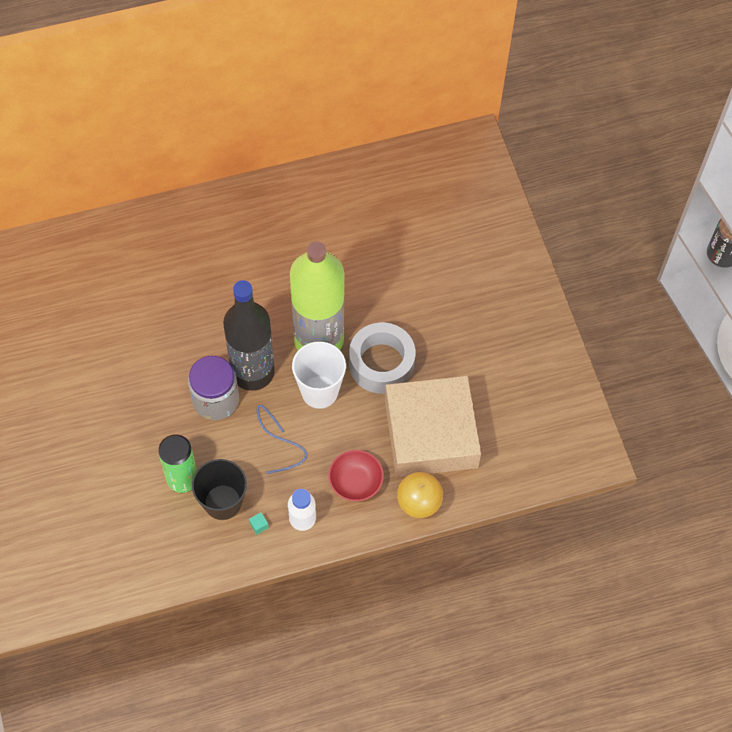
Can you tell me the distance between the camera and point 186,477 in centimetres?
248.6

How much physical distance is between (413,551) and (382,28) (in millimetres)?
1146

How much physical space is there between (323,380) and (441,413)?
225mm

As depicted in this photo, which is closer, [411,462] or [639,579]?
[411,462]

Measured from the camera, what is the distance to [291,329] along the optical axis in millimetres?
2677

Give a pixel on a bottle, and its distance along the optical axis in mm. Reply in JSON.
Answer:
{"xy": [249, 340], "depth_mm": 2454}

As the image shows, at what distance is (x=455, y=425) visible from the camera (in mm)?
2534

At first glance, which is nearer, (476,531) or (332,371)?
(332,371)

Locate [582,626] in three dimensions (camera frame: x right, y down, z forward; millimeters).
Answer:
(443, 535, 3118)

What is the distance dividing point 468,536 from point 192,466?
2.951 feet

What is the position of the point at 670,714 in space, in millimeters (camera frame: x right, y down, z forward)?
(608, 698, 3043)

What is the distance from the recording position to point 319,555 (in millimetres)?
2501

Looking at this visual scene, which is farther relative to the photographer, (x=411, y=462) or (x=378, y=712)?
(x=378, y=712)

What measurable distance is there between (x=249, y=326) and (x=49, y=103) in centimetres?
49.0

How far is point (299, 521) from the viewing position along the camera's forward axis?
2479 mm

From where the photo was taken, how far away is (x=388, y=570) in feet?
10.377

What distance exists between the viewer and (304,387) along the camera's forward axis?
2523 mm

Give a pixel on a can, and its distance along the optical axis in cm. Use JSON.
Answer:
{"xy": [177, 462], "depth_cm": 242.5}

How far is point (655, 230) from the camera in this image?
11.557 feet
